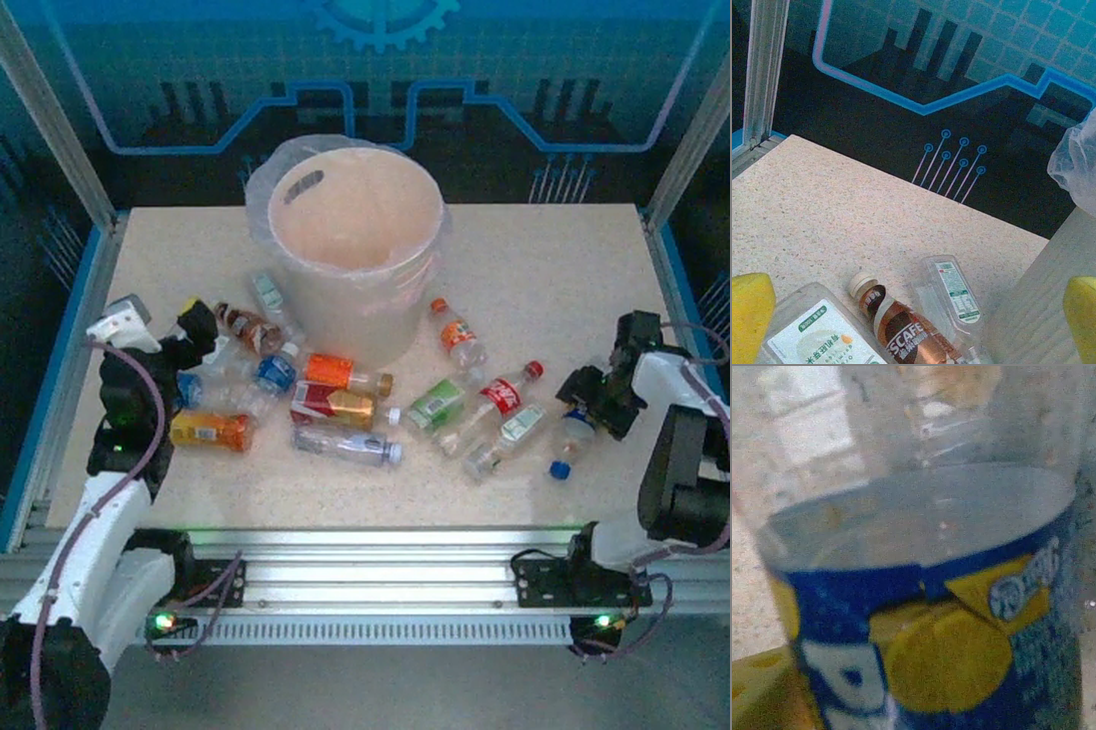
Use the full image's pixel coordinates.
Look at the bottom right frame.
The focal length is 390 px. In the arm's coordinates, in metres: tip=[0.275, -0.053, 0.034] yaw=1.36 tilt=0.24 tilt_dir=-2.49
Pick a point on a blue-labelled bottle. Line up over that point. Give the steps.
Blue-labelled bottle: pixel (932, 652)
Going straight down, the gripper lands at: (973, 609)
Offset right in the picture: about 0.003 m
Offset up in the picture: about 0.026 m, after correcting for the viewing angle (in raw pixels, the point is below the landing spot)
Picture right, in the arm's axes = (cos(yaw), sin(yaw)) = (cos(1.36), sin(1.36)) = (0.209, 0.978)
Picture up, in the arm's axes = (-sin(yaw), cos(yaw)) = (-0.978, 0.209)
Move = offset right * picture right + offset up * picture up = 0.003 * (0.209, 0.978) + 0.026 * (-0.978, 0.209) = (-0.025, 0.008) m
Target = tip + move = (0.275, -0.053) + (-0.025, 0.008) = (0.250, -0.045) m
Distance to move = sqrt((-0.025)^2 + 0.008^2) = 0.026 m
Lined up before the move (within 0.02 m)? 0.026 >= 0.02, so no
